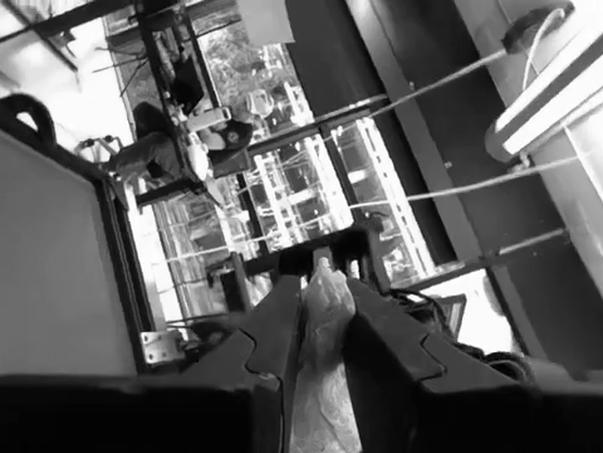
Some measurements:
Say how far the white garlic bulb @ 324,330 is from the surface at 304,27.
I'd say 3.51 m.
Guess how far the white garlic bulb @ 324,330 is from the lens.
It's 0.09 m away.
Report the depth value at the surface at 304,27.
Somewhere near 3.22 m.
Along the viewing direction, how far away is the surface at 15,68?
Depth: 1.97 m.
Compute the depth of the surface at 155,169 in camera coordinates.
Roughly 2.26 m.
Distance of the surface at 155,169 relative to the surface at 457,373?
Close to 2.39 m.
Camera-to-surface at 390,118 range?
Estimated at 3.09 m.
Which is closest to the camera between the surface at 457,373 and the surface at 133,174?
The surface at 457,373 is closer to the camera.
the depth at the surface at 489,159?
Roughly 2.92 m from the viewpoint.
